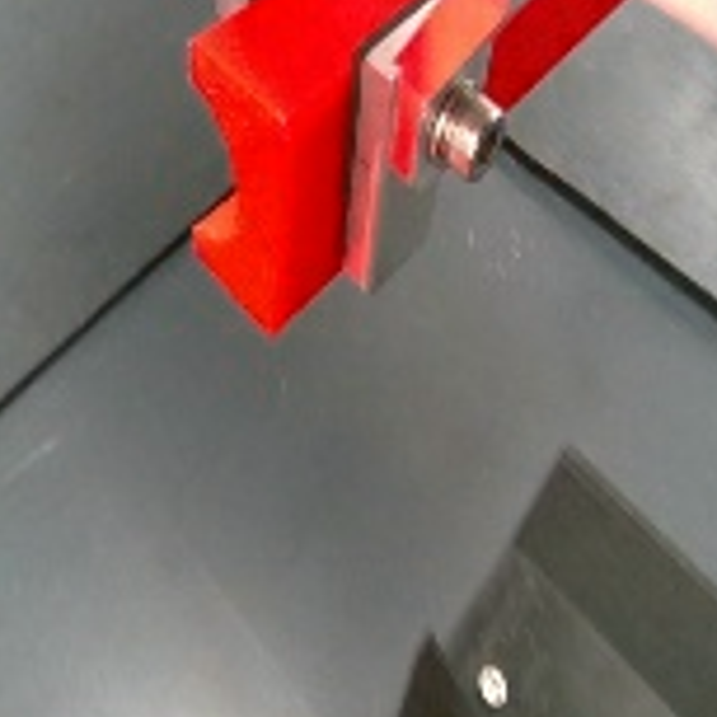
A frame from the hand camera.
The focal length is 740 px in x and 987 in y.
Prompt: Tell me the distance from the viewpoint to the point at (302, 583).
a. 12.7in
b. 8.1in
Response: a

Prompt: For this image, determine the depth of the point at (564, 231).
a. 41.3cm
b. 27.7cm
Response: a

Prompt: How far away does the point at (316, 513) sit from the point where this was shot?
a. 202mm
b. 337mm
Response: b

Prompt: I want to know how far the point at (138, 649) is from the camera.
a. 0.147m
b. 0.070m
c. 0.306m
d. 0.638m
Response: c

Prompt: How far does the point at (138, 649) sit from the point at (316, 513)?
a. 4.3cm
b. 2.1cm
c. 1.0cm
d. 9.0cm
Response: d

